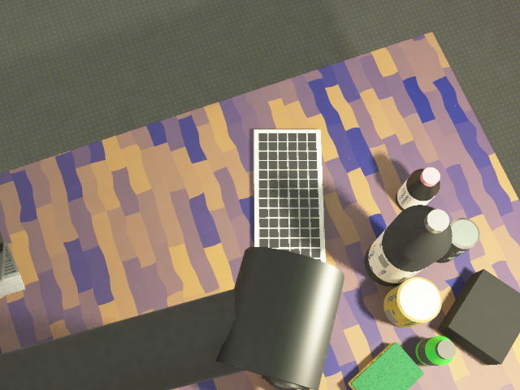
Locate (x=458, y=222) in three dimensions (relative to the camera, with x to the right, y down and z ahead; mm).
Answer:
(329, 45, 990)

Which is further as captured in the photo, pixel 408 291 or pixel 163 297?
pixel 163 297

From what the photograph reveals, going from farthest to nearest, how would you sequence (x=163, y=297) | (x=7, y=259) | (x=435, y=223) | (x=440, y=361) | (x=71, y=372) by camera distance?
(x=163, y=297), (x=440, y=361), (x=435, y=223), (x=7, y=259), (x=71, y=372)

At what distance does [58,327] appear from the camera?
106.2 cm

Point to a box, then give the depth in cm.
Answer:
[484, 318], 101.4 cm

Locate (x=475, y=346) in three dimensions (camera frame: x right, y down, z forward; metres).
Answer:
(0.361, 0.254, 1.002)

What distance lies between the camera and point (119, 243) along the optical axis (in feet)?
3.637

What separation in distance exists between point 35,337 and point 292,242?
0.487 metres

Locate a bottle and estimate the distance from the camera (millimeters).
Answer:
(435, 351), 969 millimeters

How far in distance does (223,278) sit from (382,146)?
0.402m

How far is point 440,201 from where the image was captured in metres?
1.141

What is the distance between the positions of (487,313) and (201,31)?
150.6 centimetres

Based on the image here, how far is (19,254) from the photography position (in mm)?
1100

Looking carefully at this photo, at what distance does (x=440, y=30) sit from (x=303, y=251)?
1403mm

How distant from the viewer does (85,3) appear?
2.178m

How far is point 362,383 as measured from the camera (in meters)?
1.004

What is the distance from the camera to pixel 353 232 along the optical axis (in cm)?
112.0

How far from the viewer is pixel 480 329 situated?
1008mm
